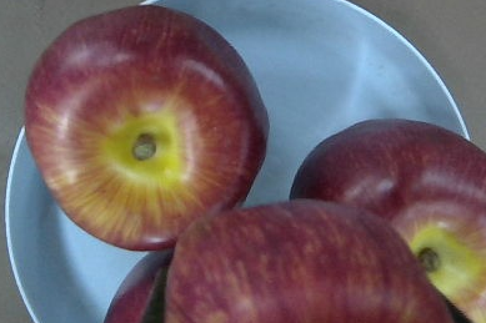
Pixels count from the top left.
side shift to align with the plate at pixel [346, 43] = 26 mm to the right
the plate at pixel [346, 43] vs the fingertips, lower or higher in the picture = higher
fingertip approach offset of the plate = 75 mm
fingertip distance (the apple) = 58 mm
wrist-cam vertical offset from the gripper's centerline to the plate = 70 mm up
